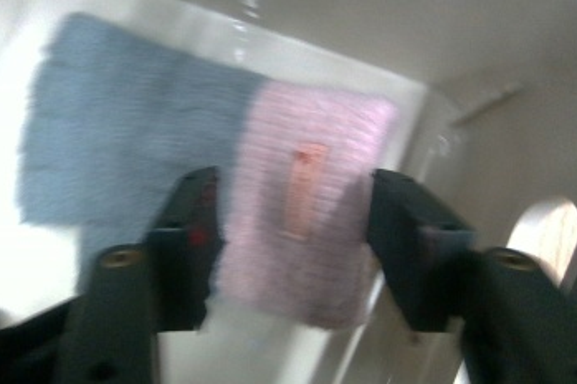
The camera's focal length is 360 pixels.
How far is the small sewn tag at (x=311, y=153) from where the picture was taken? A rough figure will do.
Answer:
That's 0.13 meters.
